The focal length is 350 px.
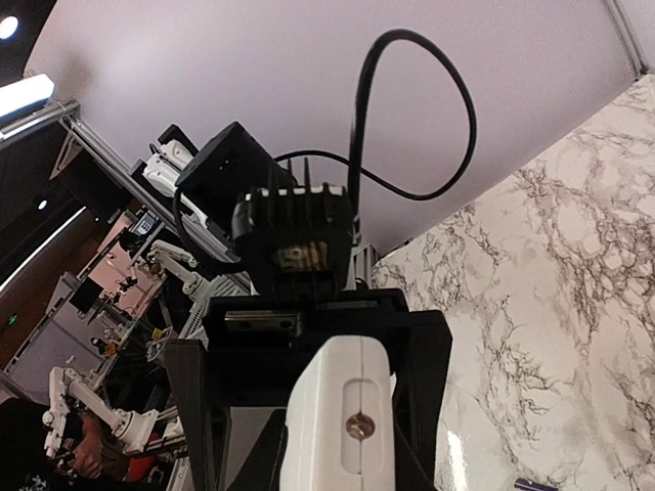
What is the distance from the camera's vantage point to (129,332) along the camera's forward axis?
9.221ft

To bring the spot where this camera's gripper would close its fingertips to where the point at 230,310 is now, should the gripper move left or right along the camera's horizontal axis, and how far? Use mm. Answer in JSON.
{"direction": "left", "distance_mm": 45}

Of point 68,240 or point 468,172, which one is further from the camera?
point 68,240

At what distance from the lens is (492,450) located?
0.283 metres

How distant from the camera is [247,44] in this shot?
1.787 feet

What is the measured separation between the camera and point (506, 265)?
44.4 centimetres

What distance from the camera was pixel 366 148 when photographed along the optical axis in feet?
2.073

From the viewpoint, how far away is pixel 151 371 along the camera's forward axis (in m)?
2.977

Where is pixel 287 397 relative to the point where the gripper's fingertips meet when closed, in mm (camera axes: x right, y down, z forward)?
(-20, 33, 87)

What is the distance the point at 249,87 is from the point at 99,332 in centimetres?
317.4

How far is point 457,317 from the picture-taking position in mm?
451

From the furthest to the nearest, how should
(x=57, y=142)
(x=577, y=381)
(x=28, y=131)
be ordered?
(x=57, y=142), (x=28, y=131), (x=577, y=381)

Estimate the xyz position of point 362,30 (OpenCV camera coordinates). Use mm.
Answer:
(73, -356, 515)

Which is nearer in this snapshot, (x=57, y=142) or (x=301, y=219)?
(x=301, y=219)

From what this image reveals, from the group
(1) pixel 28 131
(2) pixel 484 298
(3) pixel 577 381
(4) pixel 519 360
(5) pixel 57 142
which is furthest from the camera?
(5) pixel 57 142

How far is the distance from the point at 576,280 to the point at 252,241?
399mm

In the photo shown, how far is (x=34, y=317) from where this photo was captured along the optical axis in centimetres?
331.0

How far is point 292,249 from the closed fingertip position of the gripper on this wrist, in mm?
55

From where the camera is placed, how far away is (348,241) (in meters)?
0.115

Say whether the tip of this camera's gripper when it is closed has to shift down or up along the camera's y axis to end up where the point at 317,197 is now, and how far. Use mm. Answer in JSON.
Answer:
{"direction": "up", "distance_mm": 64}

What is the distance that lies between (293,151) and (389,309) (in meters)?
0.537

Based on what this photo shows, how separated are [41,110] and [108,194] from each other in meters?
0.332

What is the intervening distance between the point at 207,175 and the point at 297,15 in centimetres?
47.3

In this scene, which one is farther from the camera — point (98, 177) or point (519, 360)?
point (98, 177)

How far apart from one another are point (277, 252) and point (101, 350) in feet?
12.396

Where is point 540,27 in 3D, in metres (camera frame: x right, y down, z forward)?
(0.403, -0.392, 0.470)

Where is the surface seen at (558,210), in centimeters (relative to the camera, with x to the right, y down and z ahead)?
(34.3, -4.7, 42.6)
